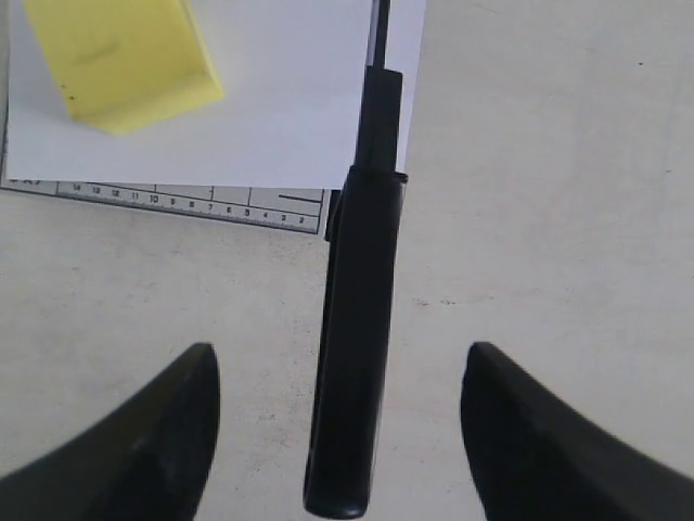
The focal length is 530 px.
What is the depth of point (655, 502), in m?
0.063
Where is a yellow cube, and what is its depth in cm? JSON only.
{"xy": [128, 60], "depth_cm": 22.9}
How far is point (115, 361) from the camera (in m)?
0.336
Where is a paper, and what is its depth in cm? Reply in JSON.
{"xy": [287, 59], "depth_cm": 29.1}
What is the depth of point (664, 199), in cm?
34.7
